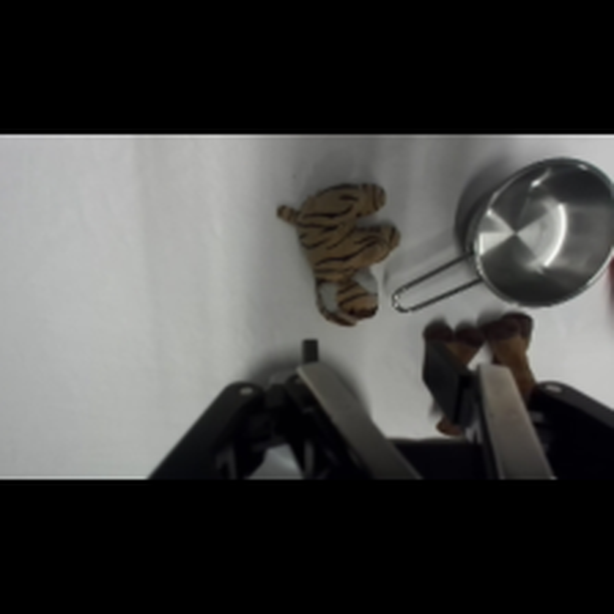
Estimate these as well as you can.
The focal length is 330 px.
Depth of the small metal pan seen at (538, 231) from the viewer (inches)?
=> 13.8in, roughly.
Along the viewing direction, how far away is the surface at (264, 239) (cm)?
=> I'd estimate 35.1cm.
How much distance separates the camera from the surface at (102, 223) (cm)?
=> I'd estimate 34.5cm.
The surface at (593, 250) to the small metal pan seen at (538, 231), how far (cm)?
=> The distance is about 5.2cm.
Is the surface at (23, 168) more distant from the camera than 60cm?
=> No.
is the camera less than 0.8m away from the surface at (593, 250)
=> Yes.
